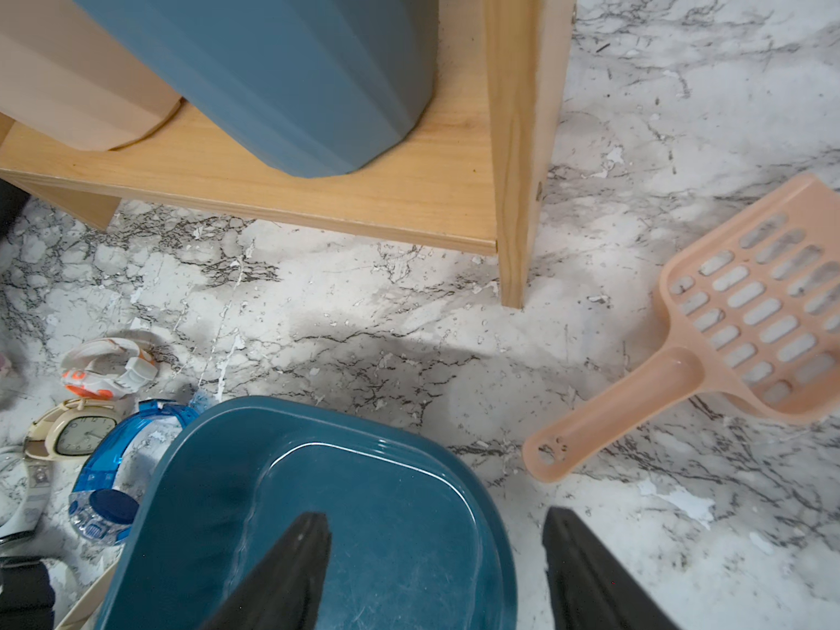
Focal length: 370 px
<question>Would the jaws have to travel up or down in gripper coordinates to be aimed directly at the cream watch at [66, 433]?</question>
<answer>down</answer>
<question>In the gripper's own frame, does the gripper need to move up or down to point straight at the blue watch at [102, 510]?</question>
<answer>down</answer>
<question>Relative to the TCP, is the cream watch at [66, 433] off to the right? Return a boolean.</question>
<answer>False</answer>
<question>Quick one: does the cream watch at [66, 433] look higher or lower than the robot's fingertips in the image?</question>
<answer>Higher</answer>
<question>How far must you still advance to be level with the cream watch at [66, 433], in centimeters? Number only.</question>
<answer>11.5</answer>
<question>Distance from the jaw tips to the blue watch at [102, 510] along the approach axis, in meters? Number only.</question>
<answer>0.081</answer>
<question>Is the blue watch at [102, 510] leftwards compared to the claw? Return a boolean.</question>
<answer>True</answer>
